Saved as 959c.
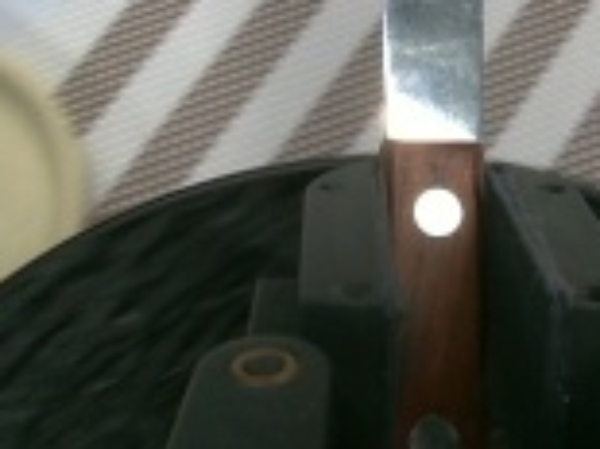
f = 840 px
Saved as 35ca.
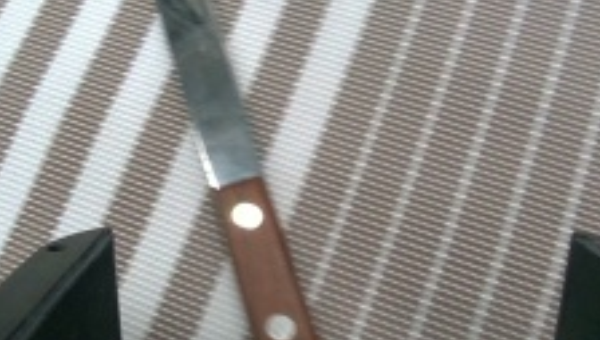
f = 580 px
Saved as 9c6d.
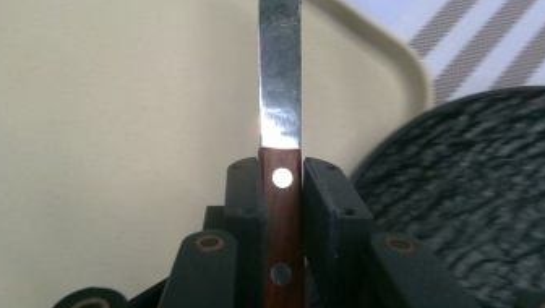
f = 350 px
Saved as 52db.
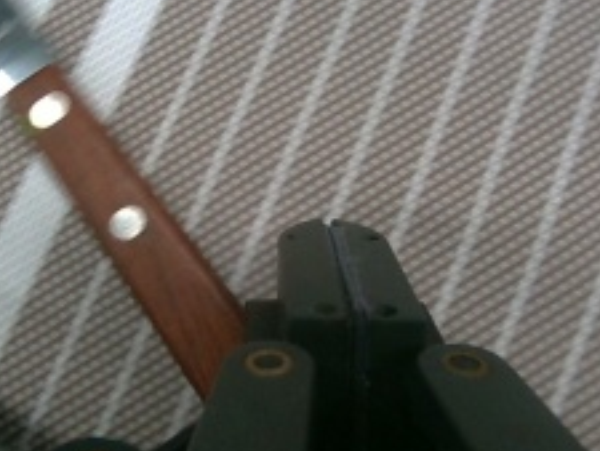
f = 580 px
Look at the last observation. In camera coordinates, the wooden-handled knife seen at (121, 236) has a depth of 4.2 in.
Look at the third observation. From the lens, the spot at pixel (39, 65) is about 7.1 in away.
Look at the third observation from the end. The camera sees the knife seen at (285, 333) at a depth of 5.3 in.
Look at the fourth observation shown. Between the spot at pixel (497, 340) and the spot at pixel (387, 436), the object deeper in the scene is the spot at pixel (497, 340).
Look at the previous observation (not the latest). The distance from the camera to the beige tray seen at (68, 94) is 6.9 in.
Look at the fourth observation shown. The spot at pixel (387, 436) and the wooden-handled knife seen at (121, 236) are 2.4 in apart.
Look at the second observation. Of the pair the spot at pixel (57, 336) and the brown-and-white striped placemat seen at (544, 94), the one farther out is the brown-and-white striped placemat seen at (544, 94).
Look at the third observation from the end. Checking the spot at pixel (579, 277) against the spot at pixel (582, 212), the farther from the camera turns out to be the spot at pixel (582, 212).
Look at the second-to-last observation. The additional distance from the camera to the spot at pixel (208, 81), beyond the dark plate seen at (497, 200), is 1.1 in.
